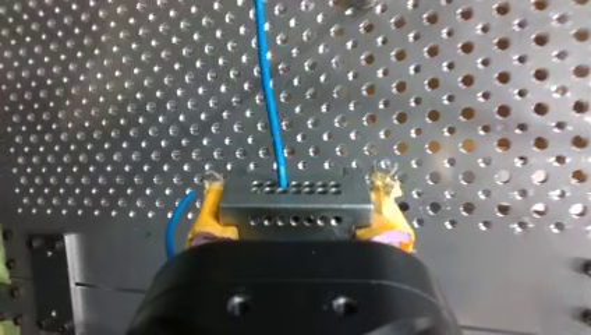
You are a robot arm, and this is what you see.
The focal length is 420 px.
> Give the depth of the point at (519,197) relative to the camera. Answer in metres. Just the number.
0.257
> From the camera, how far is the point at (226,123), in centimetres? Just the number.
32.1
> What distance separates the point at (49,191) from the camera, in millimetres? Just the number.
398
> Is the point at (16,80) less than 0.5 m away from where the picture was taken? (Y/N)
Y
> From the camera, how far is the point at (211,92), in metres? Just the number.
0.323
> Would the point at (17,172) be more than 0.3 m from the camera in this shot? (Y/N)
Y
